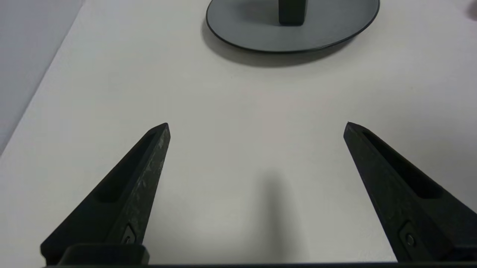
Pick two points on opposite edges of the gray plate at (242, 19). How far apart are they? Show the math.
Real span ≈ 18.9 cm
Edges: (208, 26), (367, 26)
Span in pixels = 367 - 208 = 159 px
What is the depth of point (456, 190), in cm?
17.8
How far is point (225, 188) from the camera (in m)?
0.207
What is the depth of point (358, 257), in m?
0.164
